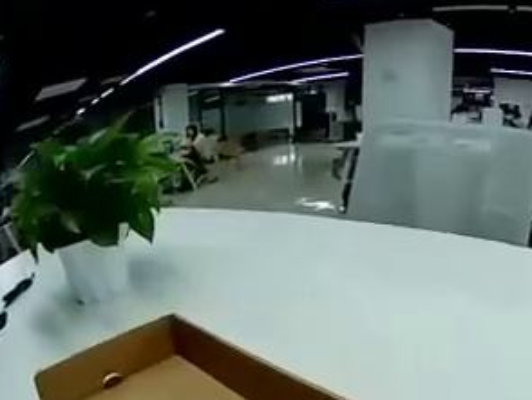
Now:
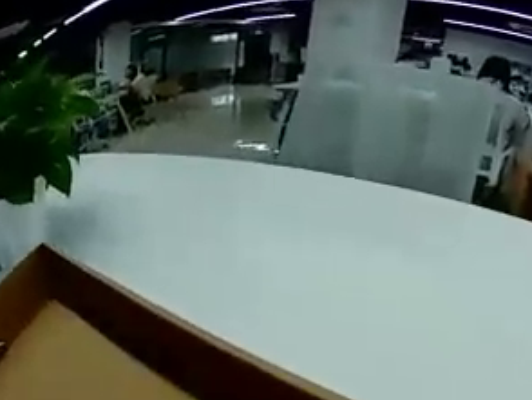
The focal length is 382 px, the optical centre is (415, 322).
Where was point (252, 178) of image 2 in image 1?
[320, 231]
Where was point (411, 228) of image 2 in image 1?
[473, 273]
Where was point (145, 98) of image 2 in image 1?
[207, 158]
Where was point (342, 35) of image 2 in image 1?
[394, 91]
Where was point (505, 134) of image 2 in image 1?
out of view
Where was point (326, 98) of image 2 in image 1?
[386, 155]
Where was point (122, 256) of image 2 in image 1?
[204, 298]
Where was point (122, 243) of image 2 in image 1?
[204, 288]
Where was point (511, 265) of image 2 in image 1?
out of view
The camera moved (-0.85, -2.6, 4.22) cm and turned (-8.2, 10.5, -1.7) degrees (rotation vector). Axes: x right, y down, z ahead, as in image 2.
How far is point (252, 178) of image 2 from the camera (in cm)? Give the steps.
Same point in image 1: (320, 231)
Lens distortion: too large to triangulate
Estimated depth ≈ 68.2 cm
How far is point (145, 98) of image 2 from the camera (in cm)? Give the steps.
Same point in image 1: (207, 158)
Lens distortion: too large to triangulate
Estimated depth ≈ 387.8 cm
